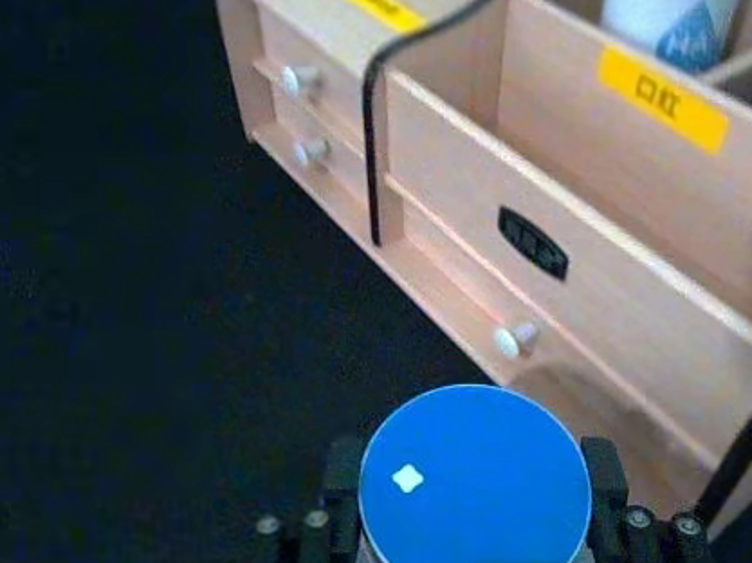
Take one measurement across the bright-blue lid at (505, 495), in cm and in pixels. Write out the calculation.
True size ≈ 4.6 cm
Edges: (359, 495), (590, 495)
Apparent size = 590 - 359 = 231 px
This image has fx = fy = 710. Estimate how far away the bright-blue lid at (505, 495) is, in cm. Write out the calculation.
Distance from the camera = focal length · true size / apparent size = 710 · 4.6 / 231 = 14.1 cm
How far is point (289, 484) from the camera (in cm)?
23.4
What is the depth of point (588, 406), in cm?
24.7
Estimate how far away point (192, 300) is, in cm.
29.0
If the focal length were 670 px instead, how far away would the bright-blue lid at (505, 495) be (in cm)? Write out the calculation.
Distance from the camera = focal length · true size / apparent size = 670 · 4.6 / 231 = 13.3 cm
